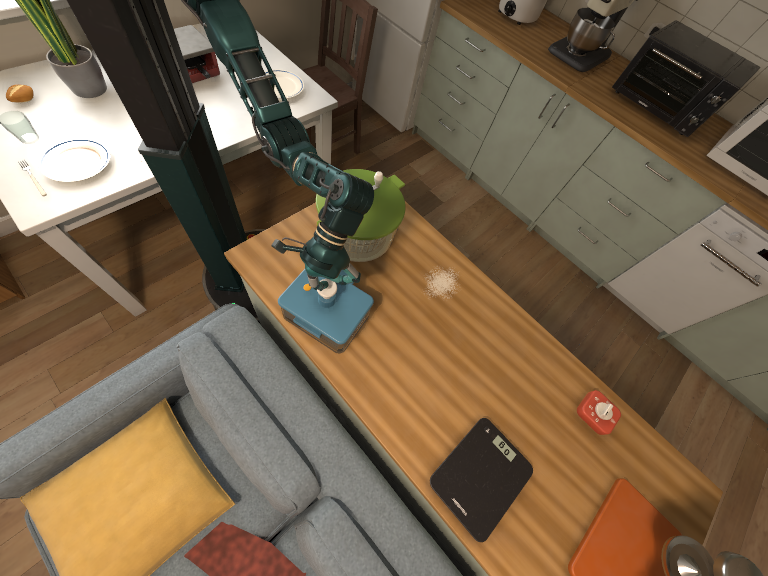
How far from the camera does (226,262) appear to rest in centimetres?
143.6

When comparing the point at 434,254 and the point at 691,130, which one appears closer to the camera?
the point at 434,254

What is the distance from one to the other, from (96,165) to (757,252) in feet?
9.10

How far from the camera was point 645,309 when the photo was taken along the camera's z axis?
2.11 m

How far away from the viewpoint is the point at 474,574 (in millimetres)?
965

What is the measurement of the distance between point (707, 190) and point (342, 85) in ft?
6.67

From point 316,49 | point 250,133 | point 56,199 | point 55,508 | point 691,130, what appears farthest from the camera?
point 316,49

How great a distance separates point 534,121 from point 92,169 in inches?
83.70

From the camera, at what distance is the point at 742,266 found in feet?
5.37

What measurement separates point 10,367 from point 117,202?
1022mm

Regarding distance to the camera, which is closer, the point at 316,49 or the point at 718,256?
the point at 718,256

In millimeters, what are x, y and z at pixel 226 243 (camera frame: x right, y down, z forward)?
(-638, -180, 1396)

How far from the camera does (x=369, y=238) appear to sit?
0.93m

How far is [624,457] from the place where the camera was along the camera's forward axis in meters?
0.90

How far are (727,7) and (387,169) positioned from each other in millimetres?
1887

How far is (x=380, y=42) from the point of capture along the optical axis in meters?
2.36

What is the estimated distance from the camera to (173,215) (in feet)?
6.82

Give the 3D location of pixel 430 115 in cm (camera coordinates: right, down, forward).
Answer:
(33.9, -125.6, 251.1)

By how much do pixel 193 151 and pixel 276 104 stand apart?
46.0 cm

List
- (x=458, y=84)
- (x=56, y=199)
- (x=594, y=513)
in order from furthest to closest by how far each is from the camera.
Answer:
(x=458, y=84) → (x=56, y=199) → (x=594, y=513)

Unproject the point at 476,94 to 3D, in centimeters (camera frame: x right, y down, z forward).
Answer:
(57.9, -121.1, 215.7)

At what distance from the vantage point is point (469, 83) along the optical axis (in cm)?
215.1

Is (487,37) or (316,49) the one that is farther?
(316,49)
